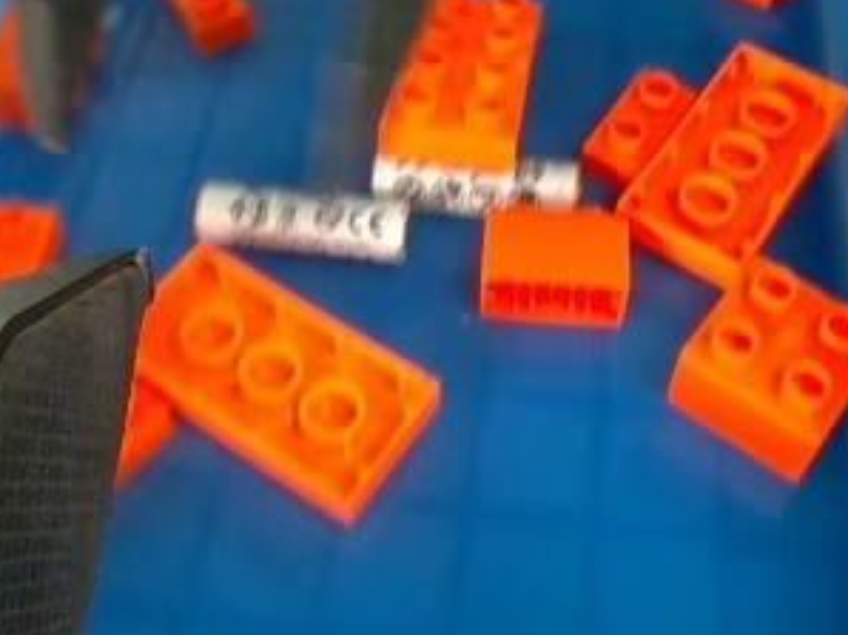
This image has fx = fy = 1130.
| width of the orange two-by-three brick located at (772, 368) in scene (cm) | 3 |
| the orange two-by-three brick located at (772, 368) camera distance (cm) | 20 |
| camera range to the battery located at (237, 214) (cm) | 23 |
